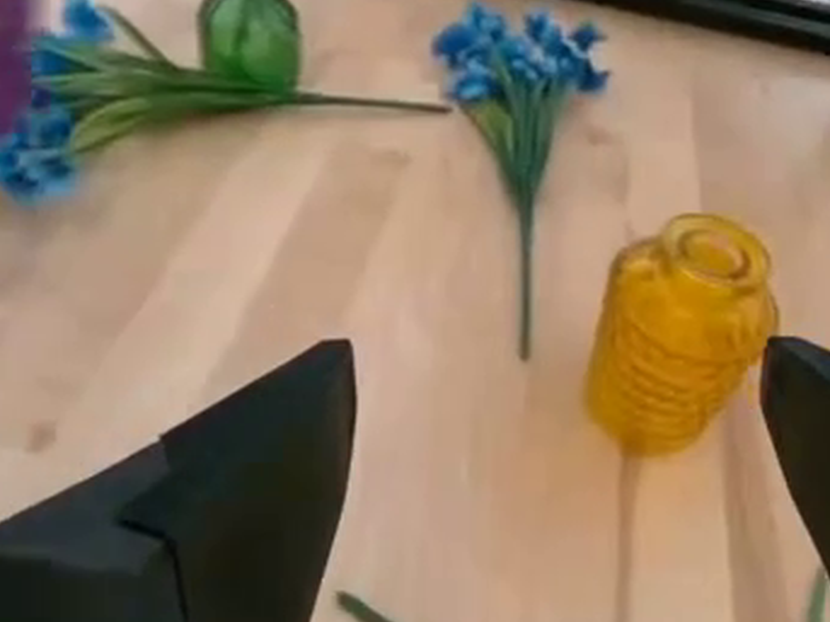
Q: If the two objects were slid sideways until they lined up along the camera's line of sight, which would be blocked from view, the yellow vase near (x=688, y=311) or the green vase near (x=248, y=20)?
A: the green vase
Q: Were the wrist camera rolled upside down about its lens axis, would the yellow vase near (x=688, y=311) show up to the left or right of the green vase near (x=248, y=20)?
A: left
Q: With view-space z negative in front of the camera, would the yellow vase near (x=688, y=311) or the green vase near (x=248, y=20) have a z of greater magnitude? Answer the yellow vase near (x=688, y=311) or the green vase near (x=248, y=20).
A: the green vase
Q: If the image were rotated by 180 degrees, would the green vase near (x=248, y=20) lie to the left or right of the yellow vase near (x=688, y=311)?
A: right
